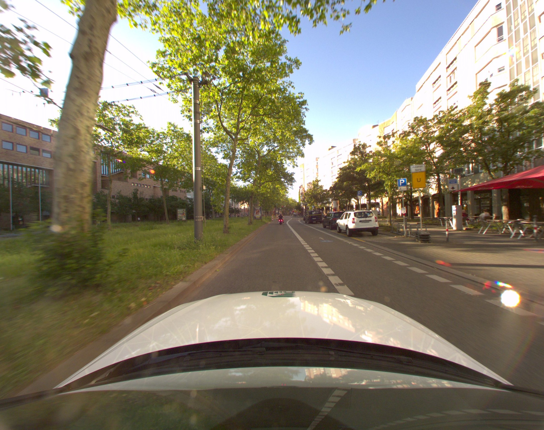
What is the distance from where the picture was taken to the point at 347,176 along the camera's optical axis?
20096mm

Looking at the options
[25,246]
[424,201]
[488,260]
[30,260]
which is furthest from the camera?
[424,201]

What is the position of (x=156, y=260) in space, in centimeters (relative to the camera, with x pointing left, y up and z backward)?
(300, -117, -514)

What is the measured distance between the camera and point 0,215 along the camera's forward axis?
119 ft

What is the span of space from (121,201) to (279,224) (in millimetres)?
40297

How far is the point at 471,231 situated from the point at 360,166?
25.2 feet

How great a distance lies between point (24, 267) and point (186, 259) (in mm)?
4653

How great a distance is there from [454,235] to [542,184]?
644 centimetres

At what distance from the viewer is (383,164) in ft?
43.5

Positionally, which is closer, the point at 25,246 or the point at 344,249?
the point at 344,249

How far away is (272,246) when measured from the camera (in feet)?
31.1

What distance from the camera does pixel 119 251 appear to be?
3.60 meters

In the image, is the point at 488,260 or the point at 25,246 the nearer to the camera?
the point at 488,260

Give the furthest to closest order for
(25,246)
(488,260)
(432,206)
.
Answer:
(432,206) > (25,246) > (488,260)

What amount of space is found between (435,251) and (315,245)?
4.44m

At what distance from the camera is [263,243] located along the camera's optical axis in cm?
1041

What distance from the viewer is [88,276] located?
321cm

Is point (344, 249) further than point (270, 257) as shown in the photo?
Yes

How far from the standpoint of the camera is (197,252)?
6.75 m

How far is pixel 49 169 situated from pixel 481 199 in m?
74.8

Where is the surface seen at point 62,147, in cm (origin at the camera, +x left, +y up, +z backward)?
(343, 105, -327)

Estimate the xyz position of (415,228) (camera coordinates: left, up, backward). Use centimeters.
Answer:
(-1001, -108, -1461)

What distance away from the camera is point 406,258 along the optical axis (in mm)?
6619
